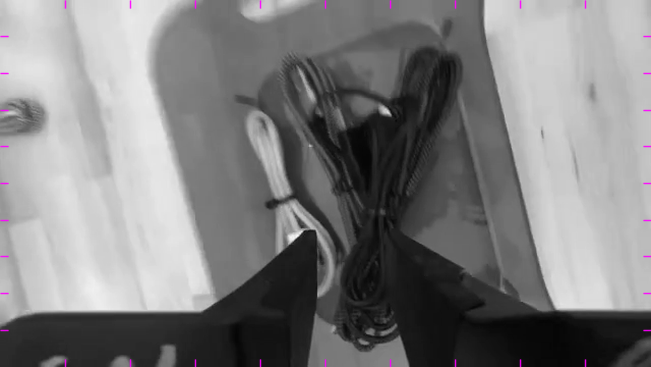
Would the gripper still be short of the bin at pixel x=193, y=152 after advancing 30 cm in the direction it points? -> Nope
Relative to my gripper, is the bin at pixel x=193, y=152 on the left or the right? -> Left
